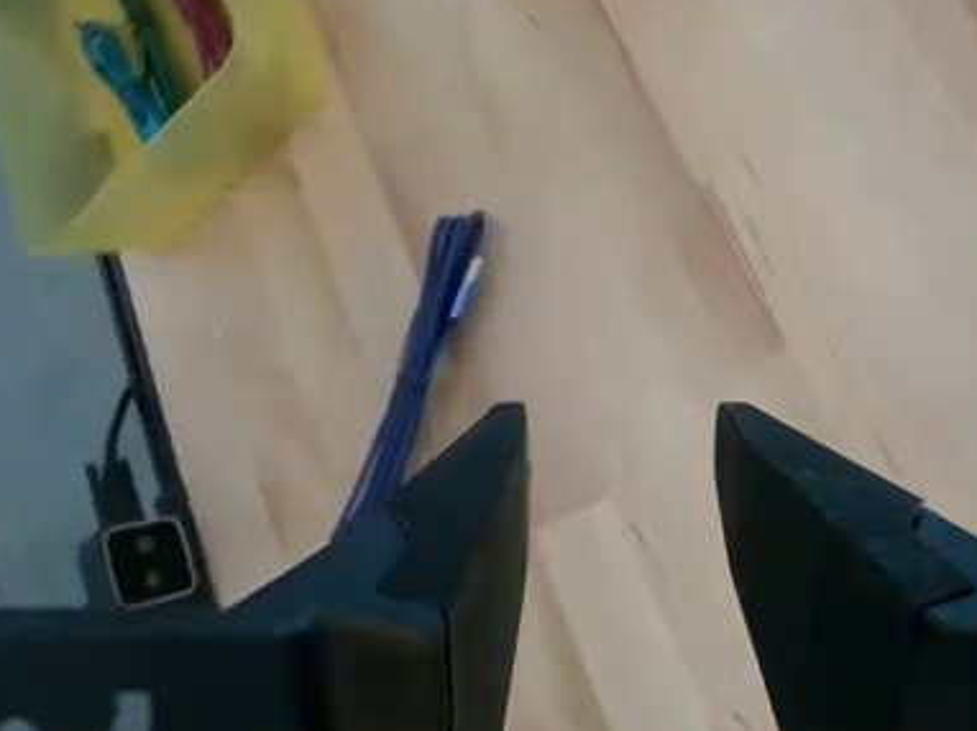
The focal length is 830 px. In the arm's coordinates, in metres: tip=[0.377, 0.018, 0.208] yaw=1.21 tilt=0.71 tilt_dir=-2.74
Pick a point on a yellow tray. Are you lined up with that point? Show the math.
Yellow tray: at (113, 192)
Where the gripper would land, going straight down: (892, 414)
Error right in the picture ≈ -0.354 m
Error up in the picture ≈ 0.108 m
Picture right, in the arm's axes = (cos(yaw), sin(yaw)) = (cos(1.21), sin(1.21)) = (0.353, 0.936)
Picture up, in the arm's axes = (-sin(yaw), cos(yaw)) = (-0.936, 0.353)
Move = error right * picture right + error up * picture up = -0.354 * (0.353, 0.936) + 0.108 * (-0.936, 0.353) = (-0.226, -0.293) m
Target = tip + move = (0.377, 0.018) + (-0.226, -0.293) = (0.151, -0.275) m
Length of the move = sqrt((-0.226)^2 + (-0.293)^2) = 0.370 m
Lined up (within 0.02 m)? 0.370 >= 0.02, so no
